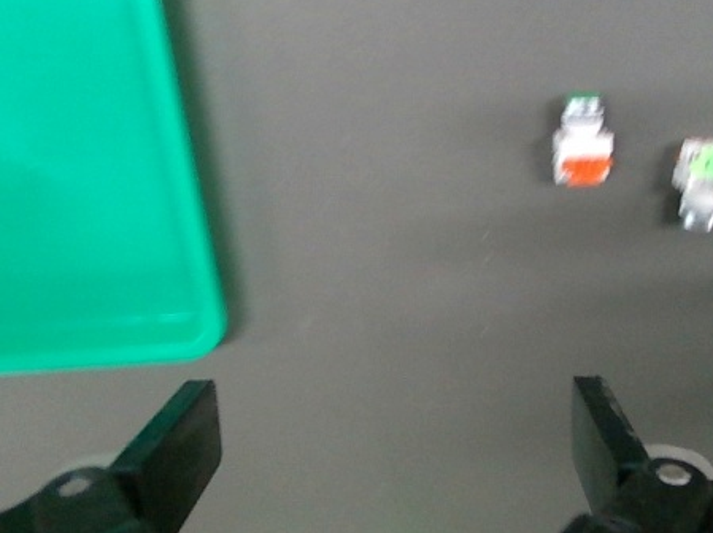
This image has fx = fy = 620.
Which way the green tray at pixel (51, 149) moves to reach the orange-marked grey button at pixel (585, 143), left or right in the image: right.
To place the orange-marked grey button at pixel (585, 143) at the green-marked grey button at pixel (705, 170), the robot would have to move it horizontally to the right in the image.
